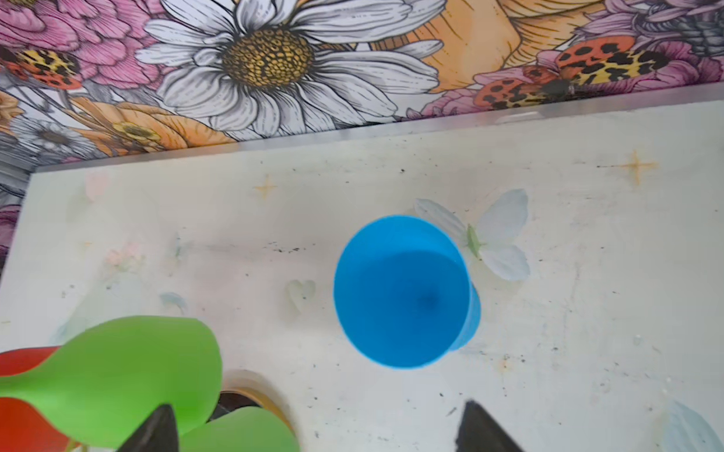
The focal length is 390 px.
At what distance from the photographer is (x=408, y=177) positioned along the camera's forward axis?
16.90 inches

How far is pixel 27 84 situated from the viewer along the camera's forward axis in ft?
1.387

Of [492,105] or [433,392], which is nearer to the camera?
[433,392]

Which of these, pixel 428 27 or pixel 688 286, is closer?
pixel 428 27

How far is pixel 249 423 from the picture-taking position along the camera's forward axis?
0.241 m

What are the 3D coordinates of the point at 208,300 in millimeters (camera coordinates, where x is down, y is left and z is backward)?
(87, 193, -474)

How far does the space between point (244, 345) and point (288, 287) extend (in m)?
0.080

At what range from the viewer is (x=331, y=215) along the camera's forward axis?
448 mm

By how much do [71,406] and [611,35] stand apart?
442 millimetres

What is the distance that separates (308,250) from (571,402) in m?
0.272

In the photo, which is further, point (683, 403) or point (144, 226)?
point (144, 226)

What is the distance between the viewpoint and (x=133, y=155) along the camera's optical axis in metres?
0.601

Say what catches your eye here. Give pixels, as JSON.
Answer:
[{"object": "matte blue wine glass", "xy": [400, 291]}]

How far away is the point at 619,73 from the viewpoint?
0.373m

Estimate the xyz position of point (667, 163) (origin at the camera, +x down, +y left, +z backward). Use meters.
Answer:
(-0.051, -0.254, -0.361)

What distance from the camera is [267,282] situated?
45.4 cm

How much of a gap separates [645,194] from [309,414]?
360 mm

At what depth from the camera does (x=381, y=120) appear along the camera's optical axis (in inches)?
18.48
